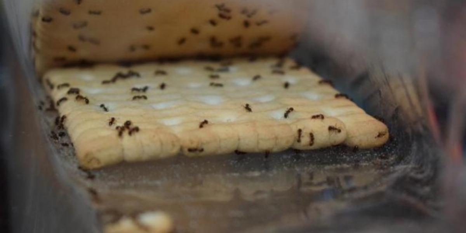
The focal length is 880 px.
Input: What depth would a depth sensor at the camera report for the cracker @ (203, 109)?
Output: 14.3 cm
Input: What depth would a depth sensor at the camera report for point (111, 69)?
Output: 16.2 cm
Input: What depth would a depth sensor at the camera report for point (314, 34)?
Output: 17.1 cm
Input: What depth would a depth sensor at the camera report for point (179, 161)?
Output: 13.3 cm
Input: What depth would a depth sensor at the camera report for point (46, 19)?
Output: 15.2 cm
